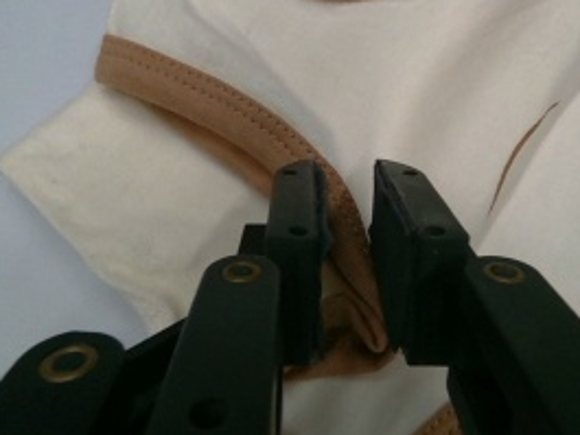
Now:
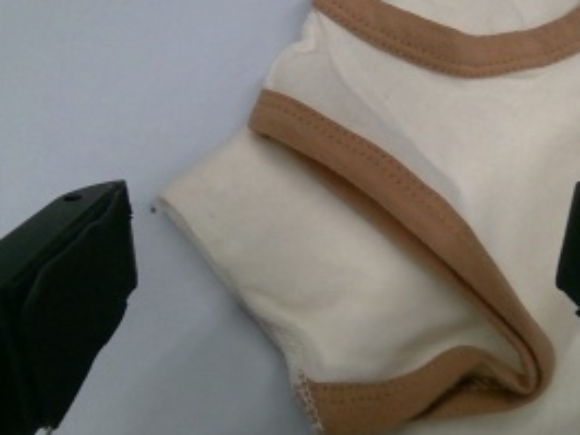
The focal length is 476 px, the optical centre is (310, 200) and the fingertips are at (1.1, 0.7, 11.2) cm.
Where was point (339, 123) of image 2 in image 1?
[192, 66]
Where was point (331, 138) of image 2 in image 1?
[184, 85]
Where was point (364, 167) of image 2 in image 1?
[223, 113]
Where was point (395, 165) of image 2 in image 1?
[255, 108]
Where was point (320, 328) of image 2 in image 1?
[182, 293]
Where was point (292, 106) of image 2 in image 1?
[136, 52]
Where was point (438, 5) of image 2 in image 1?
out of view
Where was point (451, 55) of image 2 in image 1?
out of view
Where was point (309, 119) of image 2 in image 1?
[157, 65]
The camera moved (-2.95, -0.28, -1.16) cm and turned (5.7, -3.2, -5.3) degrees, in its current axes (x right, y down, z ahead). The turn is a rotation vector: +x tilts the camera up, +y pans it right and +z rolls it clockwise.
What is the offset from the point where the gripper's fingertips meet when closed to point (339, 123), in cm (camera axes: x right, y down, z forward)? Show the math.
Same point in image 1: (192, 66)
Lens distortion: small
Without the rotation = (192, 66) rotated by (-5.7, 3.2, 5.3) degrees = (232, 108)
Disparity in x = 232 − 339 = -107 px
Pixels from centre = 232 − 310 = -78 px
Depth = (focal length × move right − pixels from centre × move ahead) ÷ disparity = (476 × (-2.95) − (-78) × (-1.16)) ÷ (-107) = (-1404.2 − 90.48) ÷ (-107) = -1494.68 ÷ (-107) = 14.0 cm
Right of the camera = (x − centre x) × depth ÷ focal length = (339 − 310) × 14.0 ÷ 476 = 0.9 cm
Down from the camera = (y − centre y) × depth ÷ focal length = (123 − 200) × 14.0 ÷ 476 = -2.3 cm
From the fingertips = (right, down, depth) − fingertips = (0.9, -2.3, 14.0) − (1.1, 0.7, 11.2) = (-0.2, -3.0, 2.8) cm
Is that point where the fingertips would close? no
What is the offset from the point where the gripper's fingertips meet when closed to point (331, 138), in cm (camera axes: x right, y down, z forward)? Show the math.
Same point in image 1: (184, 85)
Lens distortion: small
Without the rotation = (184, 85) rotated by (-5.7, 3.2, 5.3) degrees = (223, 126)
Disparity in x = 223 − 331 = -108 px
Pixels from centre = 223 − 310 = -87 px
Depth = (focal length × move right − pixels from centre × move ahead) ÷ disparity = (476 × (-2.95) − (-87) × (-1.16)) ÷ (-108) = (-1404.2 − 100.92) ÷ (-108) = -1505.12 ÷ (-108) = 13.9 cm
Right of the camera = (x − centre x) × depth ÷ focal length = (331 − 310) × 13.9 ÷ 476 = 0.6 cm
Down from the camera = (y − centre y) × depth ÷ focal length = (138 − 200) × 13.9 ÷ 476 = -1.8 cm
From the fingertips = (right, down, depth) − fingertips = (0.6, -1.8, 13.9) − (1.1, 0.7, 11.2) = (-0.5, -2.5, 2.7) cm
Is that point where the fingertips would close? no
